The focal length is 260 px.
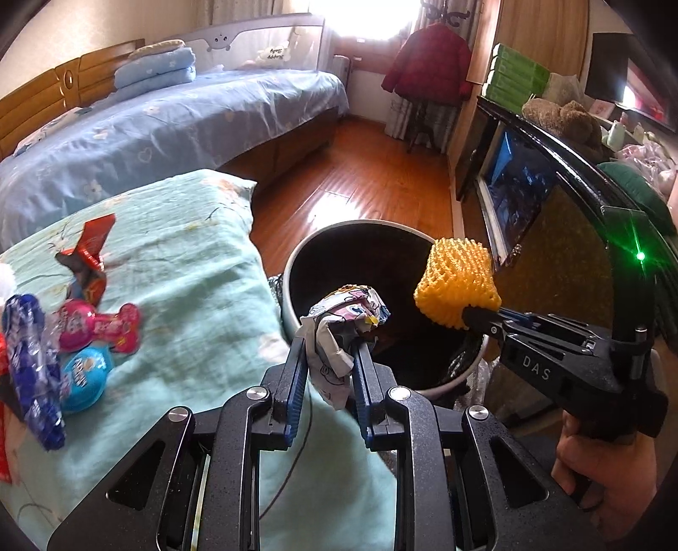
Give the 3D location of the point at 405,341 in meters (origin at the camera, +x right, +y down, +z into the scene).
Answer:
(0.104, 0.083, 0.327)

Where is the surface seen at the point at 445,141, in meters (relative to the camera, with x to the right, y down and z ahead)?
(1.022, -1.172, 1.855)

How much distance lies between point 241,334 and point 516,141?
0.938m

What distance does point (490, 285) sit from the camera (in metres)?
0.171

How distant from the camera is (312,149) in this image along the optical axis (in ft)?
4.476

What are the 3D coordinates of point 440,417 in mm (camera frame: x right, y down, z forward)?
(36, 44, 69)

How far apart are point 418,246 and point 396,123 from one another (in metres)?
2.130

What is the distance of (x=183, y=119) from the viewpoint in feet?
1.609

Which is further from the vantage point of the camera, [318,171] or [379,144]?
[379,144]

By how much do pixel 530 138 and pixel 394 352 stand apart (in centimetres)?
63.6

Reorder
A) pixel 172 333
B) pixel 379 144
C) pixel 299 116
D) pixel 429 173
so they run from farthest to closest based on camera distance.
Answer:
pixel 379 144, pixel 429 173, pixel 299 116, pixel 172 333

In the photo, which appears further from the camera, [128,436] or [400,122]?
[400,122]

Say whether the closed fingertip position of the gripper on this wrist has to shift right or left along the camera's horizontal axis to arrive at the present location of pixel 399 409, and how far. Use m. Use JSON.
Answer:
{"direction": "right", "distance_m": 0.023}

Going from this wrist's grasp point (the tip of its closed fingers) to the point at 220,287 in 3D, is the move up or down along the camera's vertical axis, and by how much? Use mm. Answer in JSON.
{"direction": "up", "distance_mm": 28}

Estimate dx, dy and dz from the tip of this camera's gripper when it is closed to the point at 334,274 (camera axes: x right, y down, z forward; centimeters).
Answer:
(0.9, -4.0, 17.2)

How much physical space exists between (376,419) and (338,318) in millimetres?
44

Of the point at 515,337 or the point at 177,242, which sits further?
the point at 177,242

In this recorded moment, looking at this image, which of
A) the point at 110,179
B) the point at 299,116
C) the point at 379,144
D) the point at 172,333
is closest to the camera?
the point at 172,333

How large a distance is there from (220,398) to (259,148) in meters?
0.928

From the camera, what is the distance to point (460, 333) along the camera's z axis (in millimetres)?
248

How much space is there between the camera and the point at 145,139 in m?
0.412

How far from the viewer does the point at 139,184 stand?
1.418 feet

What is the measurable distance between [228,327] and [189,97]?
715 mm

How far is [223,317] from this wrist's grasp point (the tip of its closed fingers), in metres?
0.079

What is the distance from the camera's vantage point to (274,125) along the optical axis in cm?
85.9

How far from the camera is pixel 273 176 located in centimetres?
109.2

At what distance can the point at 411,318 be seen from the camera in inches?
13.07
